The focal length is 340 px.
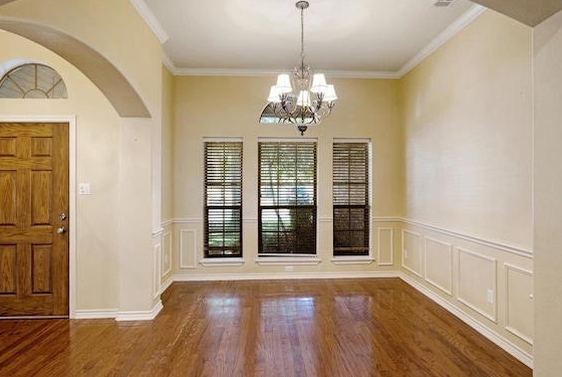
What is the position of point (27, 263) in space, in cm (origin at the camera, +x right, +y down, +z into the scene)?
(-266, 79, 364)

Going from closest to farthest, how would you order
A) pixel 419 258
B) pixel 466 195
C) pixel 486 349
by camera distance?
pixel 486 349 → pixel 466 195 → pixel 419 258

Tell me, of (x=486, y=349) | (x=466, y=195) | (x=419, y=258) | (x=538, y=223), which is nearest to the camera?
(x=538, y=223)

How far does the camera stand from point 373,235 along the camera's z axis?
5.34 m

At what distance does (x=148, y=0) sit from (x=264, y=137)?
2.43 metres

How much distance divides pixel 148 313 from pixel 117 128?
200 centimetres

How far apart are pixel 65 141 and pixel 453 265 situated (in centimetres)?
440

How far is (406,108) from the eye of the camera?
504cm

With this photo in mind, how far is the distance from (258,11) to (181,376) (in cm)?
330

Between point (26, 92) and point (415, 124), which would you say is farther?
point (415, 124)

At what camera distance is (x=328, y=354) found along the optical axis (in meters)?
2.85

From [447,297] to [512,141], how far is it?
1971 mm

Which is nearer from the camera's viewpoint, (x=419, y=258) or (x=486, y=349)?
(x=486, y=349)

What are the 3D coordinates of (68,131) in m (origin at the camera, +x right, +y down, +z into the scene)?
(-2.23, -0.60, 3.64)

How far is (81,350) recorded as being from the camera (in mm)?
2984

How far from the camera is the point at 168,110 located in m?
4.83

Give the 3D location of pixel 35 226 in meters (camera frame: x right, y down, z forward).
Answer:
(-2.57, 0.40, 3.64)

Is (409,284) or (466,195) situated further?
(409,284)

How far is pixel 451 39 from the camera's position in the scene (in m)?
3.82

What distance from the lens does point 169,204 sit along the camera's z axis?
4926 mm

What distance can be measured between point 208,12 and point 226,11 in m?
0.19

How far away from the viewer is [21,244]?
363 cm

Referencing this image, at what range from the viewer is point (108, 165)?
3685 mm
